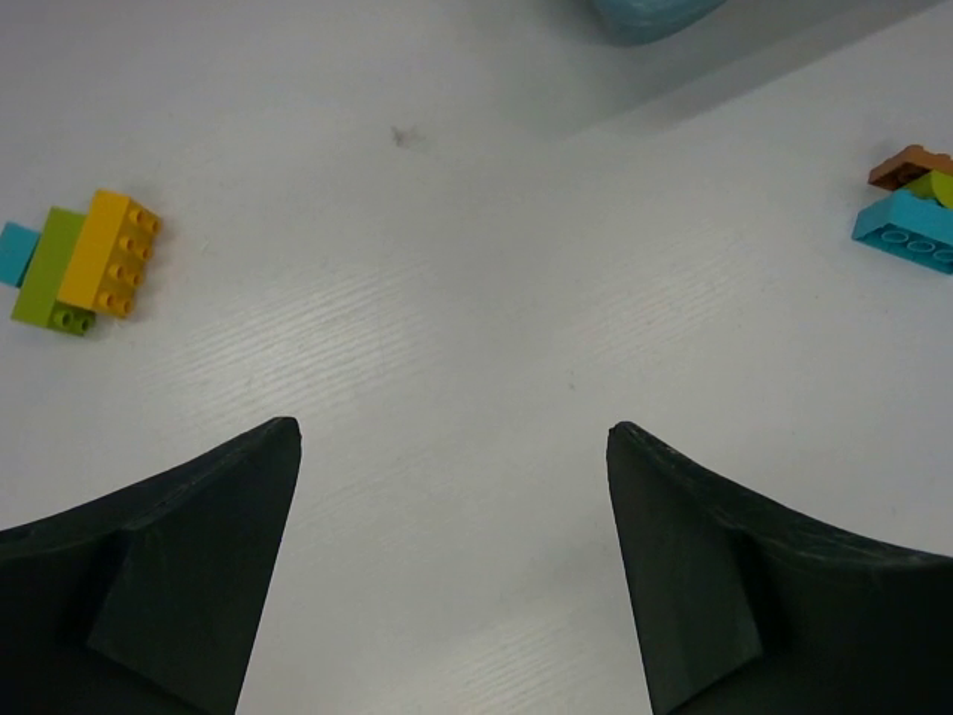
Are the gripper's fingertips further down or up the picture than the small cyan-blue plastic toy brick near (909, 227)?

Down

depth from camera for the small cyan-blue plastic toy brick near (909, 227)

~31.8 centimeters

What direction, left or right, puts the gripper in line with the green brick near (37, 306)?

Left

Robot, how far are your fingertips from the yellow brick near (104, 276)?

~25.2 centimeters

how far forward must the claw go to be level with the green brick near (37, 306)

~13.2 centimeters

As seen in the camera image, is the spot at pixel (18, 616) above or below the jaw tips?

Below

